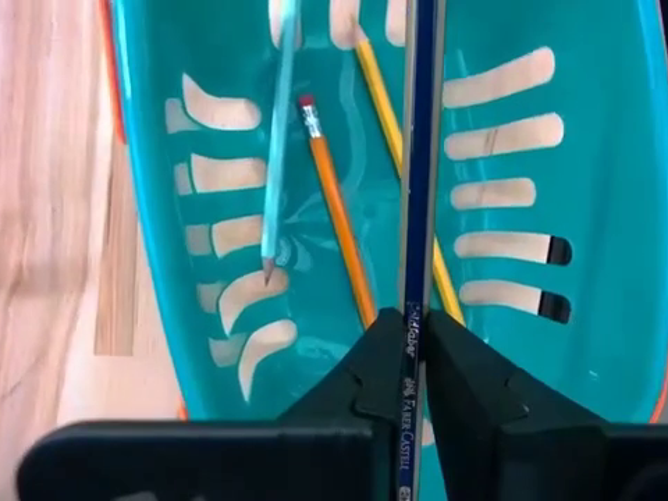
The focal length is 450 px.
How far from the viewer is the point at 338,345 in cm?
23.4

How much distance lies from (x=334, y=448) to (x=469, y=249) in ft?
0.683

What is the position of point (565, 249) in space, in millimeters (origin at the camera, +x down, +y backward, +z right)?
(0, -198, 107)

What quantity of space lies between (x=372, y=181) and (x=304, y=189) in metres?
0.034

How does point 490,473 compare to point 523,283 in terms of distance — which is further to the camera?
point 523,283

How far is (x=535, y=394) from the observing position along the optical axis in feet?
0.209

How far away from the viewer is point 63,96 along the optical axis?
0.674 ft

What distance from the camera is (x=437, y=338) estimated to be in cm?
8.7

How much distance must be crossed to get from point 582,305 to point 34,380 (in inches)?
9.98

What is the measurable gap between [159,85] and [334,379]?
0.088 m

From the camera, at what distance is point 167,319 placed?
0.114m

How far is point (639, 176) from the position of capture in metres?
0.163

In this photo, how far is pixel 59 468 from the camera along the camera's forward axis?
0.122 feet

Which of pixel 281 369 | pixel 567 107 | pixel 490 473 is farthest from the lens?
pixel 281 369

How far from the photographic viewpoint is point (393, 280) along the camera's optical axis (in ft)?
0.759

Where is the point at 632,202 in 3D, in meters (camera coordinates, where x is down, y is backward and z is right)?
(-0.019, -0.167, 0.119)

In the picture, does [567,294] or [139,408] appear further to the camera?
[139,408]

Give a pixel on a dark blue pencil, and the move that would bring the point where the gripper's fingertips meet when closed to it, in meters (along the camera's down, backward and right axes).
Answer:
[416, 195], offset (-0.031, 0.015, -0.004)
